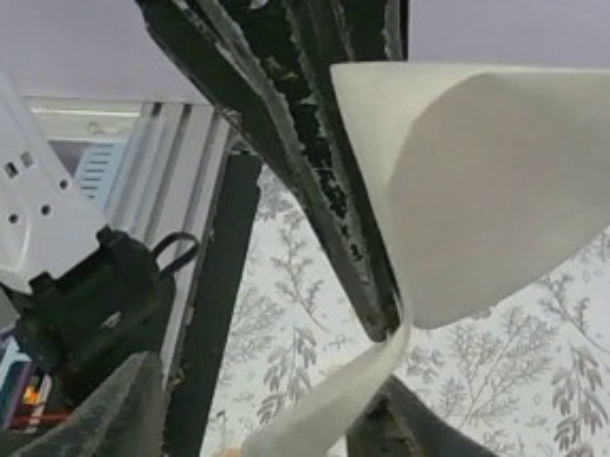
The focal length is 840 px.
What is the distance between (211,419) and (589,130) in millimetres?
527

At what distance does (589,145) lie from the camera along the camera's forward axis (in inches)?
2.98

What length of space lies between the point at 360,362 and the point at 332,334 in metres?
0.50

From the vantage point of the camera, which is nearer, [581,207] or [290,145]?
[581,207]

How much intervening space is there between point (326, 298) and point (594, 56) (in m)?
0.31

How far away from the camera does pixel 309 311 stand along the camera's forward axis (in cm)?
63.6

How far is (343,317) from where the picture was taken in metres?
0.63

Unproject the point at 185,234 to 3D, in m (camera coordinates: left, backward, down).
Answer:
(0.097, -0.678, 0.006)

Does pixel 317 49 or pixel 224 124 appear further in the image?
pixel 224 124

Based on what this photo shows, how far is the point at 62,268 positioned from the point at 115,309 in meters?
0.04

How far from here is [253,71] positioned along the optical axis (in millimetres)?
112

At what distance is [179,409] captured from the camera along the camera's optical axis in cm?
58.4

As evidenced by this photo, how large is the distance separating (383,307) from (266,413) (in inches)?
18.59

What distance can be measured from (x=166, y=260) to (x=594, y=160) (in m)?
0.61

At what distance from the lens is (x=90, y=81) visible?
2.632 ft

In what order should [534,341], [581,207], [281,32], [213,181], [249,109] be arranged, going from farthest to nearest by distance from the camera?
[213,181] → [534,341] → [249,109] → [281,32] → [581,207]

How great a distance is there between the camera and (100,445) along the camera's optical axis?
0.10 metres

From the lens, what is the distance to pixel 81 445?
0.321ft

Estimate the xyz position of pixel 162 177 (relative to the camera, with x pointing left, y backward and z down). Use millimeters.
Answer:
(126, -737, -45)

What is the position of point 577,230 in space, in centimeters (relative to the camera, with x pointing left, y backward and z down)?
(-2.7, -8.4, 0.0)

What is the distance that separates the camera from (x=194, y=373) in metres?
0.60

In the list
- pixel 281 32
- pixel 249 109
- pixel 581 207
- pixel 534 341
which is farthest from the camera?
pixel 534 341

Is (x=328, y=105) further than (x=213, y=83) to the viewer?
No
